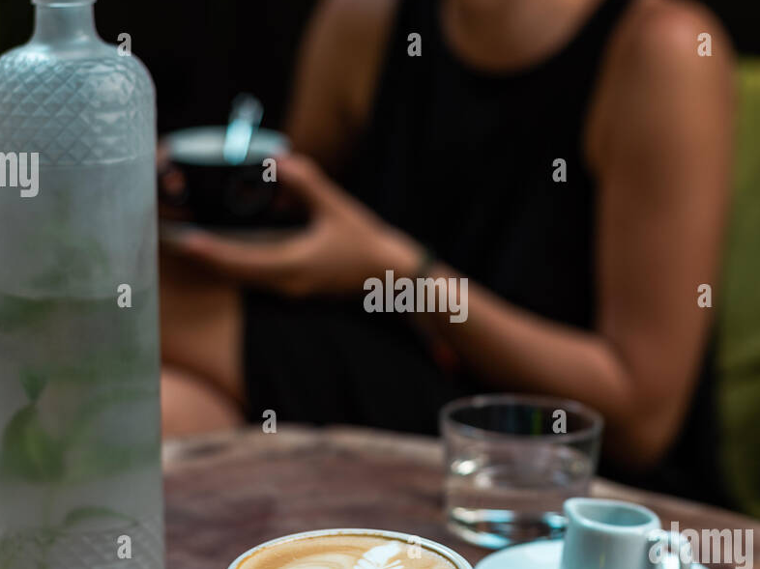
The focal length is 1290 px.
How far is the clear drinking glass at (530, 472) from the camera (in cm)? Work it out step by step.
Endpoints: (443, 470), (596, 470)
Physical size: about 12.1 cm
Apparent size = 596 - 443 = 153 px
Depth = focal length * physical size / apparent size = 1290 * 12.1 / 153 = 102.0 cm
